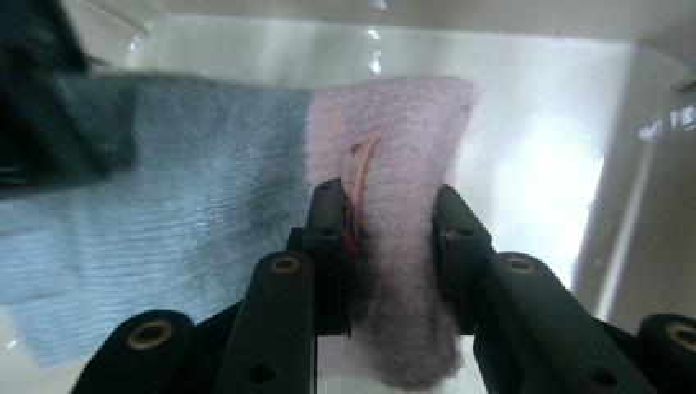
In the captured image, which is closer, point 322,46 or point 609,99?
point 609,99

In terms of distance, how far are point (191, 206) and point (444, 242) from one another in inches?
3.86

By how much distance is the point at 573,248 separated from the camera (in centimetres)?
12.0

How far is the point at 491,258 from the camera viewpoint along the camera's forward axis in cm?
7.4

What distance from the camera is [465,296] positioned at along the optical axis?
0.259ft

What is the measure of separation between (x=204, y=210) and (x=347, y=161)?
0.064 m

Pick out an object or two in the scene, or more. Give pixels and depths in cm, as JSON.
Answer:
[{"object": "bin", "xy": [542, 155], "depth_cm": 12.4}, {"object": "small label", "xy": [357, 168], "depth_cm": 9.6}, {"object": "knitted glove", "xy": [401, 204], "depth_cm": 8.7}]

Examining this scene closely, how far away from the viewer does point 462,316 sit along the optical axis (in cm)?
8.0

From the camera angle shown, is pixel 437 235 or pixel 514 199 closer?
pixel 437 235

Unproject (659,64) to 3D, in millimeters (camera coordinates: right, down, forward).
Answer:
(99, -42, 113)

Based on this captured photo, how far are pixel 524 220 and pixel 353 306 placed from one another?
0.240 feet

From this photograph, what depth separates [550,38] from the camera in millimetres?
123

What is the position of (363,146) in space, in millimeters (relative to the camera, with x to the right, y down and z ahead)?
(4, -14, 99)

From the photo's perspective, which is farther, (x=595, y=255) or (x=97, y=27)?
(x=97, y=27)

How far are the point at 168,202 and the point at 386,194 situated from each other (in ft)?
0.296

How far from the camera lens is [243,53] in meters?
0.165

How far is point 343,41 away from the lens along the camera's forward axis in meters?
0.149

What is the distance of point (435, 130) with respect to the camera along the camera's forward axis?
0.312 feet
